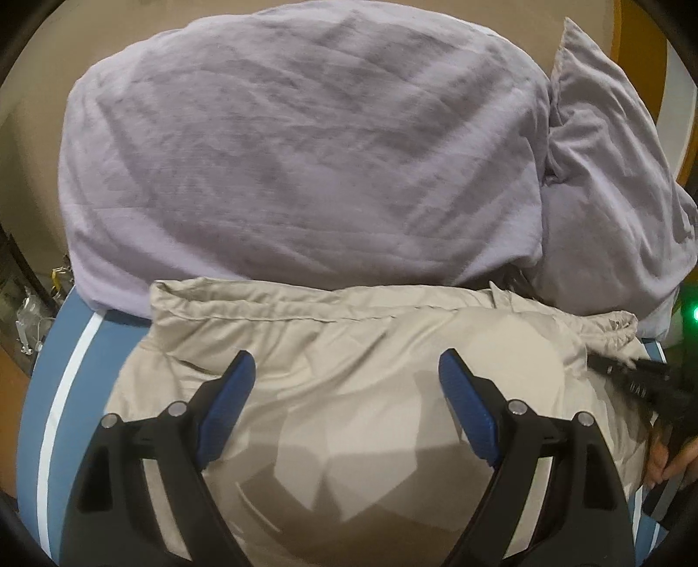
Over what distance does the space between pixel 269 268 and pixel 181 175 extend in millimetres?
110

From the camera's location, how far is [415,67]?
14.6 cm

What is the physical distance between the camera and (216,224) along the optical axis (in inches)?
7.65

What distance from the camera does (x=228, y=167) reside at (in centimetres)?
17.2

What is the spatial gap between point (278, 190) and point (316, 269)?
7.5cm

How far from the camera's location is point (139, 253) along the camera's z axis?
0.20 meters

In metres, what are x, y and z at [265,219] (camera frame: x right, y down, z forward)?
(-0.064, -0.050, 0.196)

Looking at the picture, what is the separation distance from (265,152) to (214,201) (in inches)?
2.19

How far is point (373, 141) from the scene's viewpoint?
175 mm

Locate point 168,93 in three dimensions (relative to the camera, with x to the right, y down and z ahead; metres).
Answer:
(-0.142, -0.151, 0.134)

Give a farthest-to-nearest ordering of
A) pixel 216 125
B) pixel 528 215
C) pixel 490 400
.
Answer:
1. pixel 528 215
2. pixel 216 125
3. pixel 490 400

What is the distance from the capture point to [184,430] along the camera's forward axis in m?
0.06

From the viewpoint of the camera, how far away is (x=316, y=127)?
6.49 inches

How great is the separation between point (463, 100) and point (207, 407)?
245 mm

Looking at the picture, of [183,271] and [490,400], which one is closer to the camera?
[490,400]

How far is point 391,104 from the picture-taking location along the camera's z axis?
16.0 centimetres

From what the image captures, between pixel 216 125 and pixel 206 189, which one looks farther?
pixel 206 189

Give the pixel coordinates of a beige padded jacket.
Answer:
(349, 393)

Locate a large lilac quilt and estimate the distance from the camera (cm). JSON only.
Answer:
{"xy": [306, 153], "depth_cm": 17.3}
